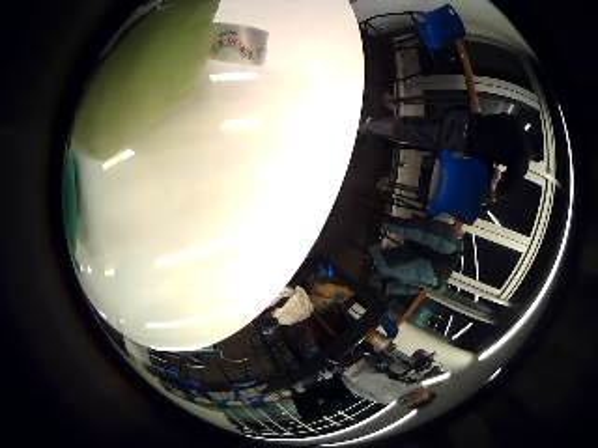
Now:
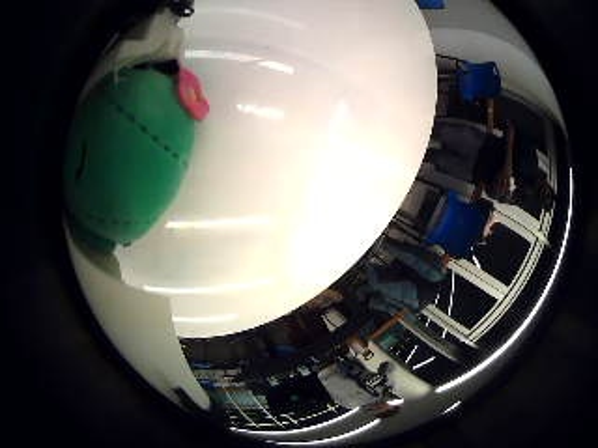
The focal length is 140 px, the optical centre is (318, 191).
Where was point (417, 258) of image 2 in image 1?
[424, 232]
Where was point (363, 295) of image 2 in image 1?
[379, 283]
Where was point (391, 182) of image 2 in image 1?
[286, 157]
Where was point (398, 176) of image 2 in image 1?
[302, 145]
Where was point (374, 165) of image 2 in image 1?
[224, 145]
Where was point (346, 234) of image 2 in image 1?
[236, 245]
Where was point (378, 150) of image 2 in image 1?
[221, 123]
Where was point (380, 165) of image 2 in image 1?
[238, 141]
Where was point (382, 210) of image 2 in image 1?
[292, 200]
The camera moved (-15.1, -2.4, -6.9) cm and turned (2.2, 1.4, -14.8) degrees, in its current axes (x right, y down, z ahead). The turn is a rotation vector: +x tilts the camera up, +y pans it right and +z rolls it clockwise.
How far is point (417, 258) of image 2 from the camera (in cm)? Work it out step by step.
Match in image 1: (424, 232)
Lens distortion: too large to triangulate
Depth by eye: about 91.5 cm
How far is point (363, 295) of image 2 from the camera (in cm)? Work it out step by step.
Match in image 1: (379, 283)
Lens distortion: too large to triangulate
Depth by eye: about 110.1 cm
